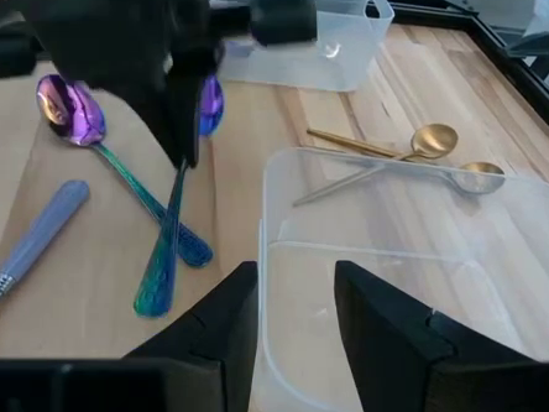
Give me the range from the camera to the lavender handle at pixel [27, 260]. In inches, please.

9.2 inches

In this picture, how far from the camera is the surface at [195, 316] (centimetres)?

7.1 centimetres

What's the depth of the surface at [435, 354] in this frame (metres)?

0.061 metres

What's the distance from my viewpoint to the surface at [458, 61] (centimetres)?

52.9 centimetres

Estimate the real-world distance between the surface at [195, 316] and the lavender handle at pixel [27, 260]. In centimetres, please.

21.1 centimetres

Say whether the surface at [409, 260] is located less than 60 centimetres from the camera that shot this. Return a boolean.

true

